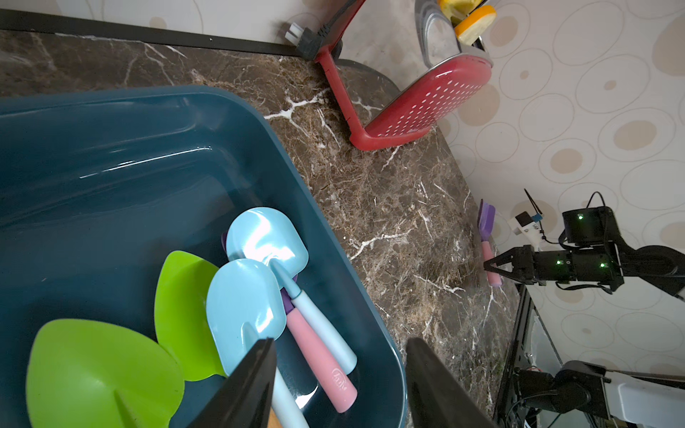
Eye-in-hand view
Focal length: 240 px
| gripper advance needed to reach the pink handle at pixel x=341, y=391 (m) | 0.075 |
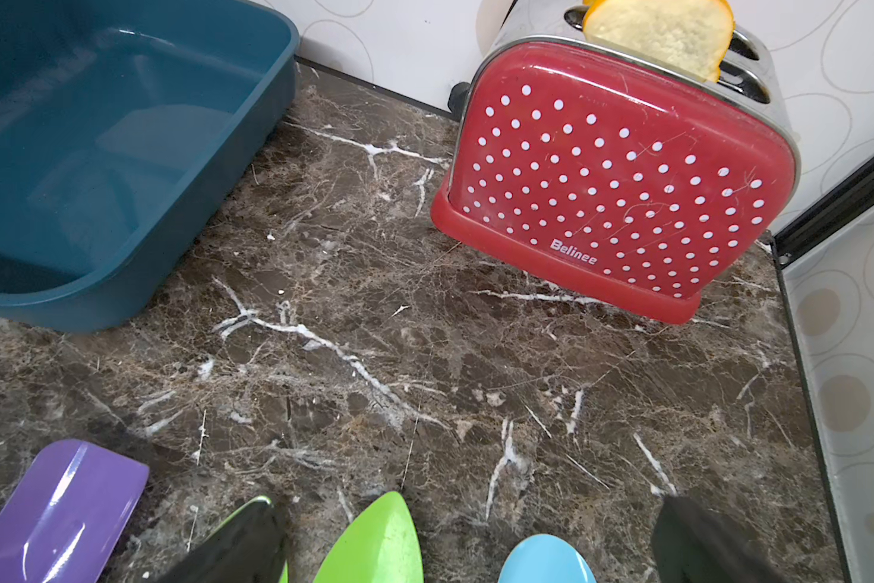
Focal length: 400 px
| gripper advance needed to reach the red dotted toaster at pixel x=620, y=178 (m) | 0.237 |
